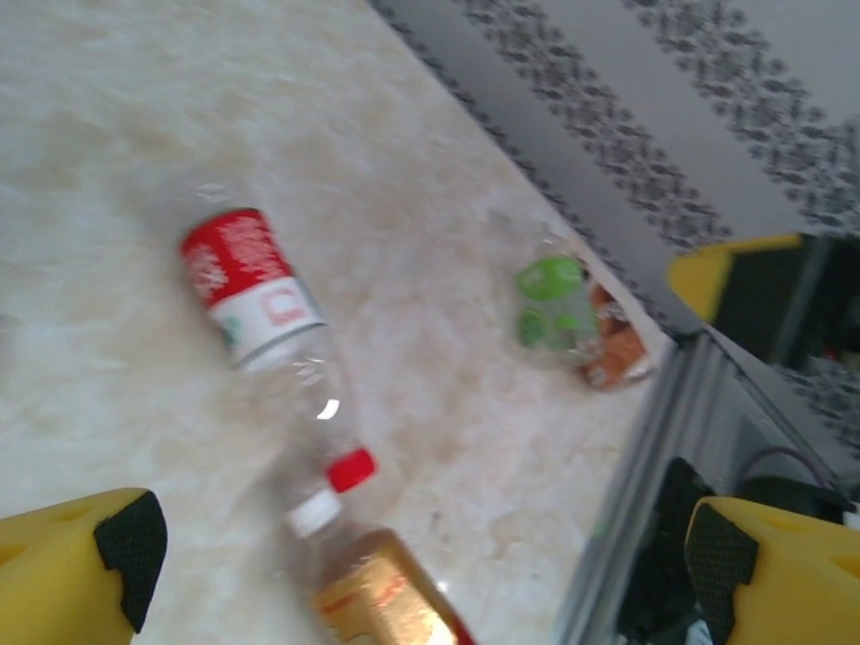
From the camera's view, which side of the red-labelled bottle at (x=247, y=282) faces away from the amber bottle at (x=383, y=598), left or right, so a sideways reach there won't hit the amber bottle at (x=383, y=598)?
Left
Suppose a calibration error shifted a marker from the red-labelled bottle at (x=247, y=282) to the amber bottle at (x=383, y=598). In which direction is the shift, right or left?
Right
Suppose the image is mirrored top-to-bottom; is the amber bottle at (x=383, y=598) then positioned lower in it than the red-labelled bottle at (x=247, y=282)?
No
